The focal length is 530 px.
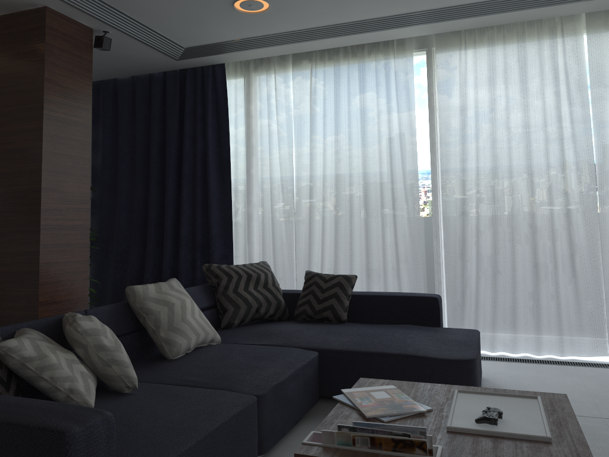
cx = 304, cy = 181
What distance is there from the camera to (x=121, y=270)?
521cm

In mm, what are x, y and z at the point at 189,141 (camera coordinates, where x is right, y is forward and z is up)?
(-1105, 5046, 387)

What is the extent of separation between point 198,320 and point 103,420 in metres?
1.58

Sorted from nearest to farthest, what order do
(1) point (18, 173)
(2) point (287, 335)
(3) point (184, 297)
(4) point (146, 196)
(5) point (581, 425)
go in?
1. (5) point (581, 425)
2. (3) point (184, 297)
3. (2) point (287, 335)
4. (1) point (18, 173)
5. (4) point (146, 196)

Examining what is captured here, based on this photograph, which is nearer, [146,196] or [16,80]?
[16,80]

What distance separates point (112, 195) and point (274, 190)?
1.77 meters

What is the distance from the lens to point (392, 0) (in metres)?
3.65

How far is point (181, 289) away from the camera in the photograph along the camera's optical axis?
306 centimetres

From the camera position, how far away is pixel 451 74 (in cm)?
430

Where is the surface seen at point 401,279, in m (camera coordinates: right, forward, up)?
(0.79, 4.31, -0.81)

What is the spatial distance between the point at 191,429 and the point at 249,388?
520mm

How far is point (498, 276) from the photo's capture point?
403 centimetres

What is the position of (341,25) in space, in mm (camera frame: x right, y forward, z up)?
(288, 4068, 1210)

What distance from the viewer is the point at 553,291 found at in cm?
391

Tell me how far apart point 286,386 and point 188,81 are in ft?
11.2

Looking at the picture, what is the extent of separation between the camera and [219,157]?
4969 millimetres

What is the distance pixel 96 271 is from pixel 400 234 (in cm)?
308

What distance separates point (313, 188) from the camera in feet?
15.2

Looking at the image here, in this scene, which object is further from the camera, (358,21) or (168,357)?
(358,21)

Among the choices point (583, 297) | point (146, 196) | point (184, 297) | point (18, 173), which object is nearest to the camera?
point (184, 297)

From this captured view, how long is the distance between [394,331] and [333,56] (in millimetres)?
2524

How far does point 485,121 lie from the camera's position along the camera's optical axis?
4208 mm
